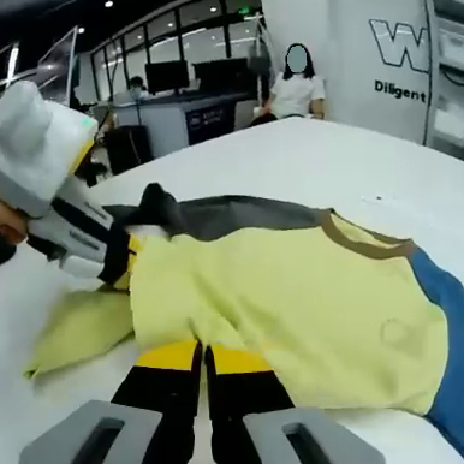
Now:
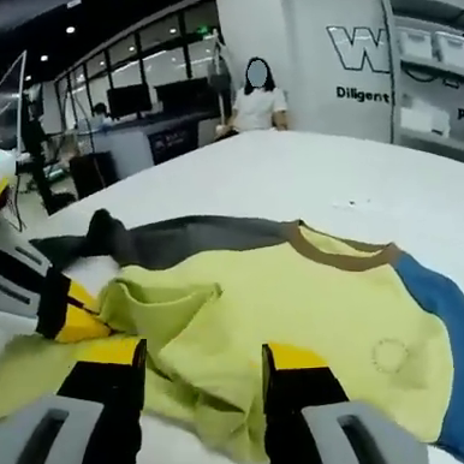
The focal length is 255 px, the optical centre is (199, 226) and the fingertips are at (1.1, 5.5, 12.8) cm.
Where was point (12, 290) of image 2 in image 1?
[83, 238]
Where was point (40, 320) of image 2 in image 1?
[104, 267]
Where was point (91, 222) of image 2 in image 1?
[144, 194]
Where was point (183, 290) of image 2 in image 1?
[227, 261]
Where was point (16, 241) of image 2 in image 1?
[85, 196]
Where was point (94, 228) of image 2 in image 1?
[147, 200]
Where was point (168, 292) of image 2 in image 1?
[214, 262]
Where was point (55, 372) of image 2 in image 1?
[113, 321]
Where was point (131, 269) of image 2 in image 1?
[182, 238]
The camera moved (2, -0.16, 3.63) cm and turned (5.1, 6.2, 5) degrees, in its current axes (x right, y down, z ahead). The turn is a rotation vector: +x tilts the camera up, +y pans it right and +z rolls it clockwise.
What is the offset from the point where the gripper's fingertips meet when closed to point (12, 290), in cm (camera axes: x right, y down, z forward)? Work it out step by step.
Match in image 1: (83, 238)
Lens distortion: too large to triangulate
Estimated depth: about 13.6 cm
Right of the camera: about -12.8 cm
Down from the camera: about 4.4 cm
From the fingertips = (right, down, depth) - fingertips = (-12.8, 4.4, 13.6) - (1.1, 5.5, 12.8) = (-13.9, -1.1, 0.8) cm
Would the fingertips close on that exact spot? no
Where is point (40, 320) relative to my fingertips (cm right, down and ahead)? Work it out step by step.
Match in image 1: (104, 267)
Lens distortion: too large to triangulate
Estimated depth: about 14.3 cm
Right of the camera: about -11.1 cm
Down from the camera: about 6.5 cm
From the fingertips = (right, down, depth) - fingertips = (-11.1, 6.5, 14.3) - (1.1, 5.5, 12.8) = (-12.2, 1.0, 1.5) cm
Would the fingertips close on that exact spot? no
